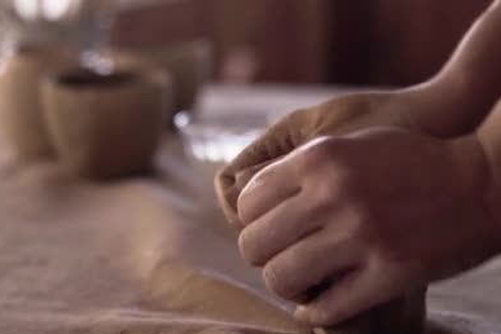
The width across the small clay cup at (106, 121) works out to 82 millimetres.
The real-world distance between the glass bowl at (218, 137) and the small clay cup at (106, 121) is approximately 132 millimetres.
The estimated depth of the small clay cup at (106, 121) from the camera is 969 millimetres.
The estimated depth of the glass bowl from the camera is 1077 millimetres.
